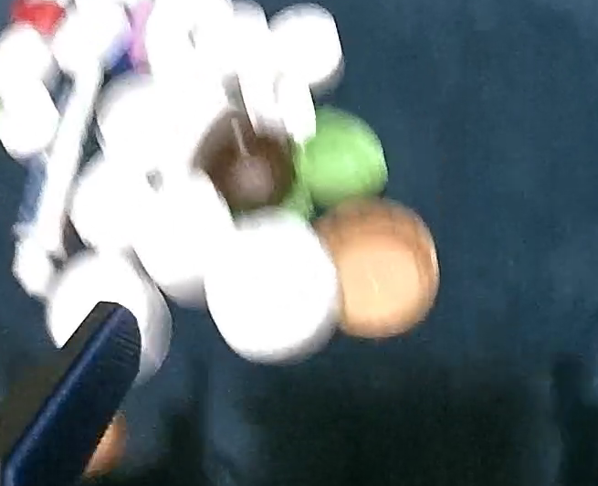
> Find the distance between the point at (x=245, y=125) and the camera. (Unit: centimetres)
Approximately 19.0cm.
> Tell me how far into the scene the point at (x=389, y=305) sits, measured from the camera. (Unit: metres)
Depth: 0.168m.
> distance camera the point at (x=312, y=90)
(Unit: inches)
Estimated at 8.4in.
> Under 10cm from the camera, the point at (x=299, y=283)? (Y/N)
N
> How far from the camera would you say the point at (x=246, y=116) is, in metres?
Somewhere near 0.192m.
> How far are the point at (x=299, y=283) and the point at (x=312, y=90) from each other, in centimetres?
Just about 8.7cm.
